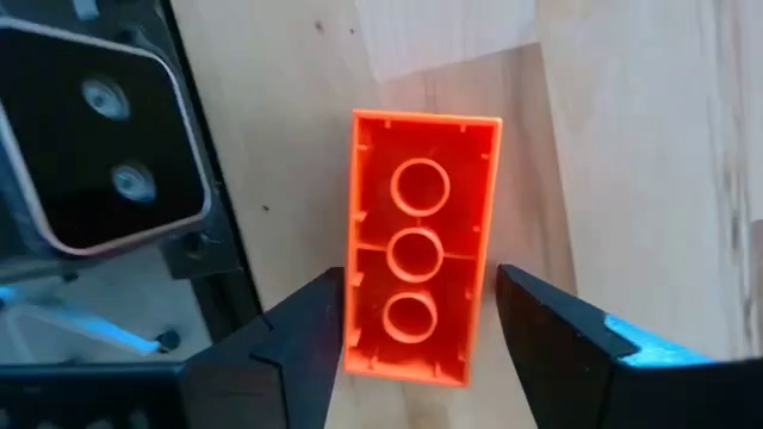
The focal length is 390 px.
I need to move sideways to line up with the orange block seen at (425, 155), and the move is 0.2 cm to the left.
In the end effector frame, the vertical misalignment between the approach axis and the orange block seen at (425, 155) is 3.7 cm up.
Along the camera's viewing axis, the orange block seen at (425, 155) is 9.1 cm out.
